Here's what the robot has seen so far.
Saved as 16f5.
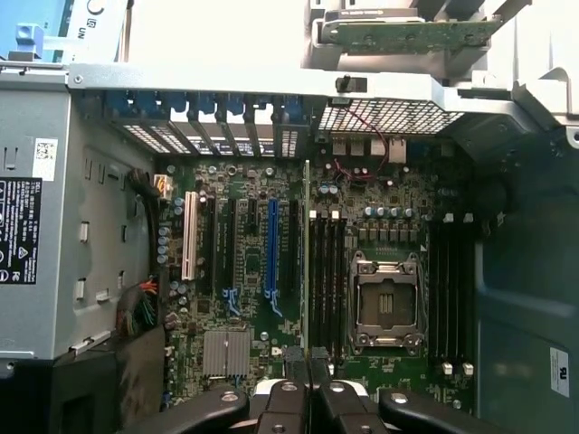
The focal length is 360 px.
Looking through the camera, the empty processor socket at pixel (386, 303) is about 357 mm away.
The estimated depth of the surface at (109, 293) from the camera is 278 mm.
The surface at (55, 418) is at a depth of 210 mm.
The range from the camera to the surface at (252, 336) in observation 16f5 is 354 mm.
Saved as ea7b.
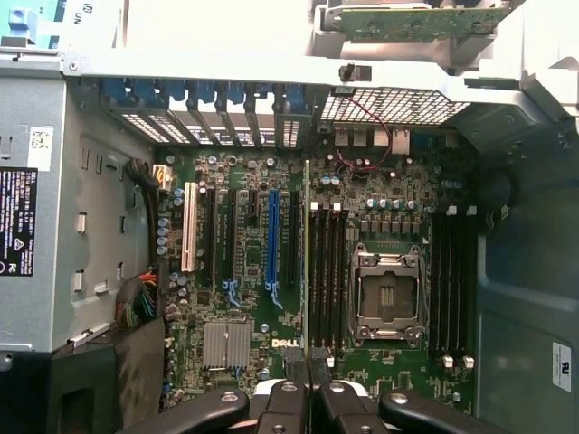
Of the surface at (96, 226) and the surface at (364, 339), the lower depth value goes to the surface at (96, 226).
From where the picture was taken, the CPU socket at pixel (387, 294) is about 355 mm away.
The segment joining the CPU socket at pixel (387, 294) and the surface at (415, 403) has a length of 279 mm.
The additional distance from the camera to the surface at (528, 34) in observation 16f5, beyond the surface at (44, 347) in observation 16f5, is 198 mm.
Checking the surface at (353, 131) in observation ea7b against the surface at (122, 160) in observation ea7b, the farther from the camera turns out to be the surface at (353, 131) in observation ea7b.
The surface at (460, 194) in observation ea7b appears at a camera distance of 362 mm.
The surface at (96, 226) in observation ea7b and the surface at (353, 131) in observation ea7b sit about 240 mm from each other.
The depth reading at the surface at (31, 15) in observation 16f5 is 358 mm.
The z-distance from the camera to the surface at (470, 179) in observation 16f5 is 369 mm.
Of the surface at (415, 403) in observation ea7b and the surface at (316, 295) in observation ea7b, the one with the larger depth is the surface at (316, 295) in observation ea7b.
